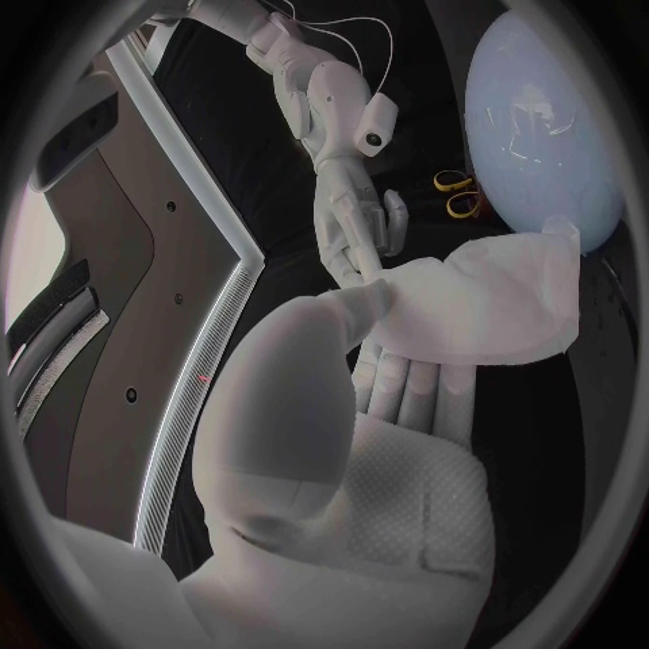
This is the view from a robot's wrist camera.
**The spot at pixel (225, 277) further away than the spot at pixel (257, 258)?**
No.

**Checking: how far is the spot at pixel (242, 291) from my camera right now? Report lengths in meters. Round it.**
1.4

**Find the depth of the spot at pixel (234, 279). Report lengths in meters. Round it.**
1.4

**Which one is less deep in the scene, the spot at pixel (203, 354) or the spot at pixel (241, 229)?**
spot at pixel (203, 354)

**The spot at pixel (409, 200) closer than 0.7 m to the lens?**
No.

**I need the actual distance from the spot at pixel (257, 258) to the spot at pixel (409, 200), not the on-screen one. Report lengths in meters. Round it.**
1.3

